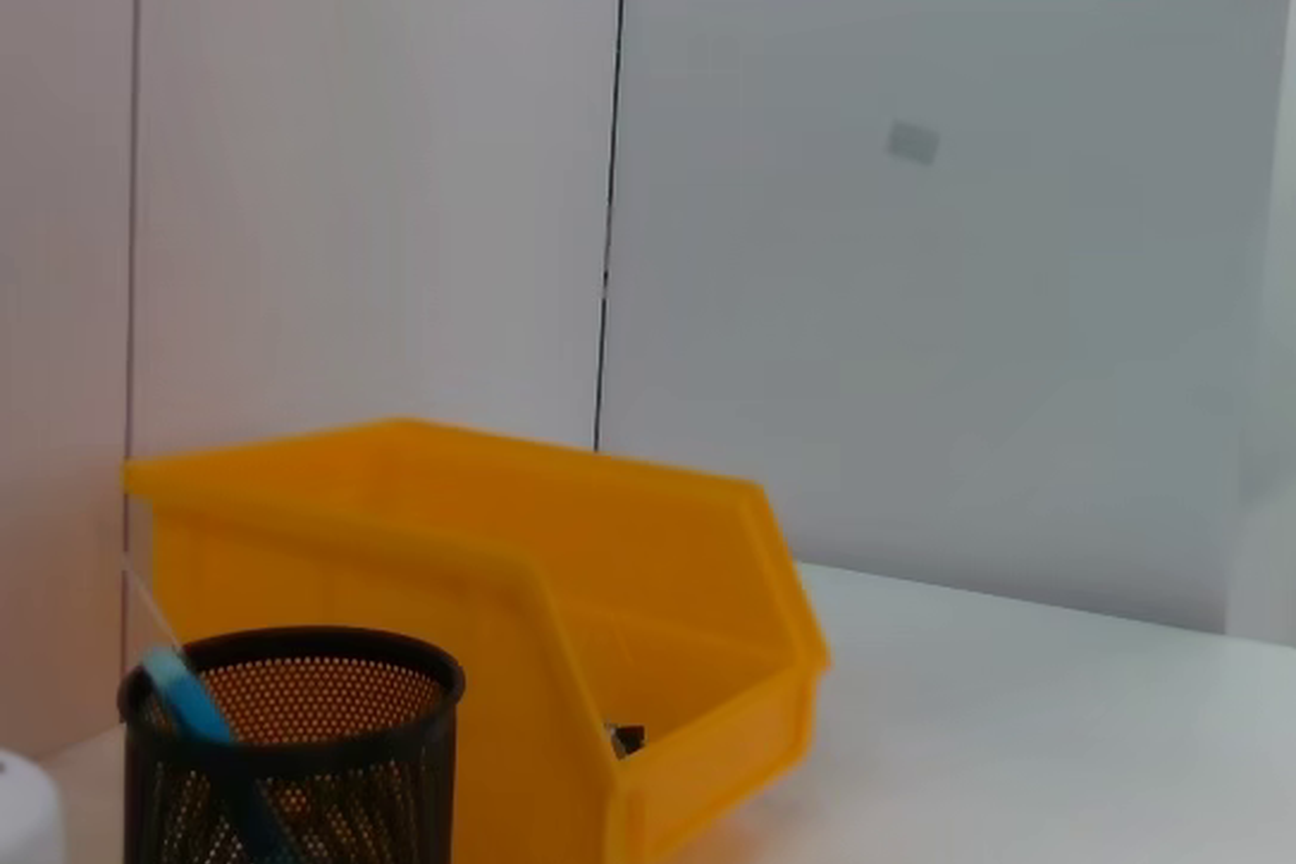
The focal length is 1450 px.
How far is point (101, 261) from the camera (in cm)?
55.1
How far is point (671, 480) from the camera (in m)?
0.564
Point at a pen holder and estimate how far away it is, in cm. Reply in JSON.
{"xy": [289, 779], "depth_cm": 33.0}
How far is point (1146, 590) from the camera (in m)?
0.846
